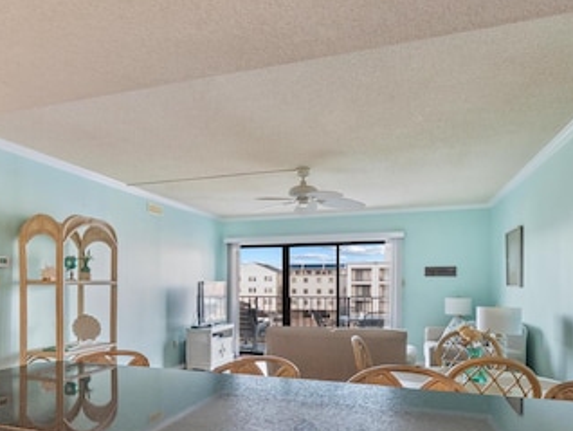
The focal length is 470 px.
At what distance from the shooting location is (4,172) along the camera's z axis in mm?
3615

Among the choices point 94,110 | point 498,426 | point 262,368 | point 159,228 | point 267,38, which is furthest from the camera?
point 159,228

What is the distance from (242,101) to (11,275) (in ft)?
7.71

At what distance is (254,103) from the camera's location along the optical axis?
307 centimetres

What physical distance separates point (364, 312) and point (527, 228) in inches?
125

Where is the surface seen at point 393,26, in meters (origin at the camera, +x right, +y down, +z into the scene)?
(0.33, -0.59, 1.66)

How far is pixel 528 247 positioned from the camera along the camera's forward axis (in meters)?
4.82

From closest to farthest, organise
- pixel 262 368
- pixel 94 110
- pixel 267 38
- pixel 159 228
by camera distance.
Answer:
pixel 267 38, pixel 262 368, pixel 94 110, pixel 159 228

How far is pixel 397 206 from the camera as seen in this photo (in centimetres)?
707

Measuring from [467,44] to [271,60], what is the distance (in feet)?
3.65

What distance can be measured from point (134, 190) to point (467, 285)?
4.78m

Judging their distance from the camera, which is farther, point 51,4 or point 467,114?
point 467,114

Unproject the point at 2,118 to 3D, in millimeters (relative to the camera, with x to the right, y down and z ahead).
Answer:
(-1931, -644, 3115)

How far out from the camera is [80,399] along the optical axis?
1.41 metres

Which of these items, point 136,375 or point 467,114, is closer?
point 136,375

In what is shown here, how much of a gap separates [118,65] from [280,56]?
61cm

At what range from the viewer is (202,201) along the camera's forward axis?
6343 millimetres

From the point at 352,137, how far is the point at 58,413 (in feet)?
10.1

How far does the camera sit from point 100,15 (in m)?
1.51

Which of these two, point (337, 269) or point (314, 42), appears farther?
point (337, 269)

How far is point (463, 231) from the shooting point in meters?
7.07

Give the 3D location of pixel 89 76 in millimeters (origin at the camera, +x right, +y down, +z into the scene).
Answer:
(-798, -540, 1900)

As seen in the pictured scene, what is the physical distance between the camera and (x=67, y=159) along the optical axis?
13.6 feet
